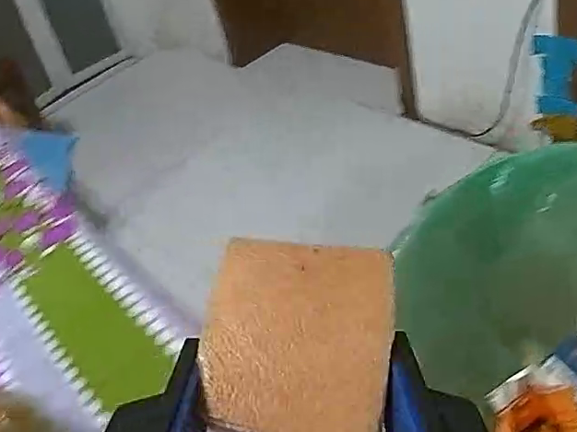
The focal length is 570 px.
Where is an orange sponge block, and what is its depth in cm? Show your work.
Location: (300, 332)
Endpoints: (202, 340), (388, 360)
Span in the image = √((388 - 202)² + (360 - 340)²) = 187 px
True span ≈ 3.7 cm
Depth = focal length × true span / span in the image = 570 × 3.7 / 187 = 11.3 cm
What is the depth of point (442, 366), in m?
0.282
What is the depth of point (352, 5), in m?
1.849
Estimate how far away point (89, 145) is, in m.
1.998
